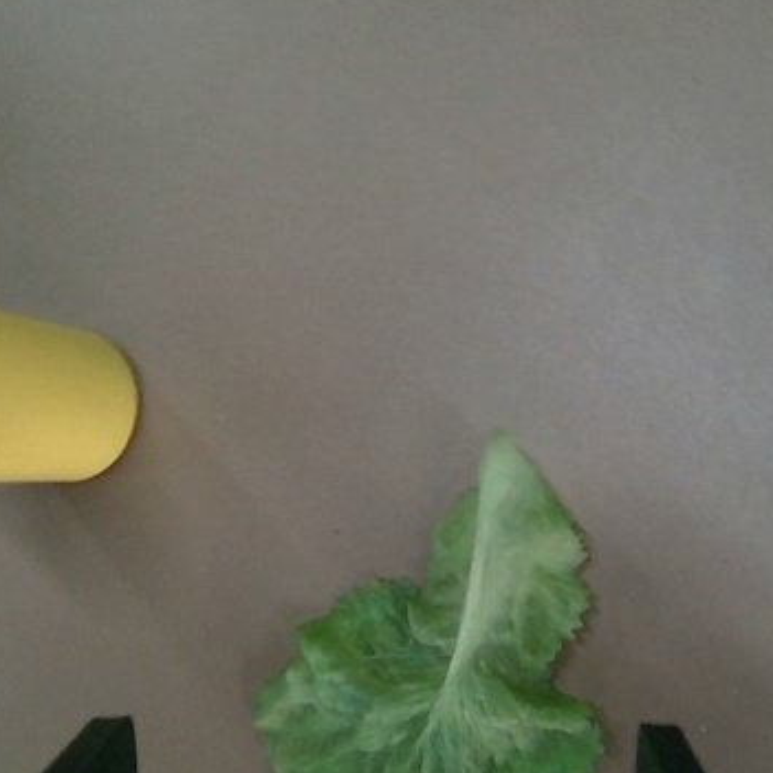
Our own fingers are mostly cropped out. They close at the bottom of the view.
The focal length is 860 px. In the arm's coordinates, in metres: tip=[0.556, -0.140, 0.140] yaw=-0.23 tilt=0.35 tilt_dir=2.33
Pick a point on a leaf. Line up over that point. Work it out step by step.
Leaf: pixel (441, 749)
Where the gripper would land: (525, 636)
Error right in the image ≈ -0.031 m
Error up in the image ≈ -0.040 m
Image right, in the arm's axes = (cos(yaw), sin(yaw)) = (cos(-0.23), sin(-0.23)) = (0.974, -0.228)
Image up, in the arm's axes = (-sin(yaw), cos(yaw)) = (0.228, 0.974)
Move = error right * image right + error up * image up = -0.031 * (0.974, -0.228) + (-0.040) * (0.228, 0.974) = (-0.039, -0.032) m
Target = tip + move = (0.556, -0.140) + (-0.039, -0.032) = (0.517, -0.172) m
Distance to move = sqrt((-0.039)^2 + (-0.032)^2) = 0.050 m
Lined up before the move (within 0.02 m)? 0.050 >= 0.02, so no
